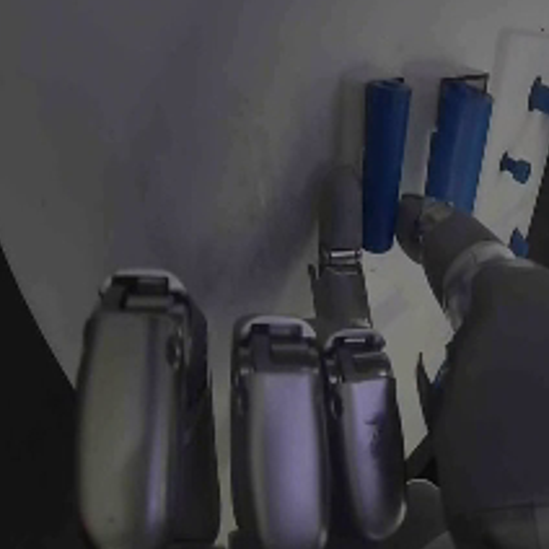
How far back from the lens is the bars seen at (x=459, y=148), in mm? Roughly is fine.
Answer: 125 mm.
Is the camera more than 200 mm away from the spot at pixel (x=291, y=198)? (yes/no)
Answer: No.
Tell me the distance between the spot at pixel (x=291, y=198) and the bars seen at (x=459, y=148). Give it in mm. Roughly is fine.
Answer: 71 mm.
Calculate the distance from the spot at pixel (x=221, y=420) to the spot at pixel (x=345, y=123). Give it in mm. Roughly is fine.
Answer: 110 mm.
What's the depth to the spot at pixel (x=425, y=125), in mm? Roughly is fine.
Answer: 145 mm.
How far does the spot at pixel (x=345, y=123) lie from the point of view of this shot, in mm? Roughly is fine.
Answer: 125 mm.
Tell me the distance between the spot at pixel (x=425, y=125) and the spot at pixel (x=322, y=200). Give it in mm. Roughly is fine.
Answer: 65 mm.
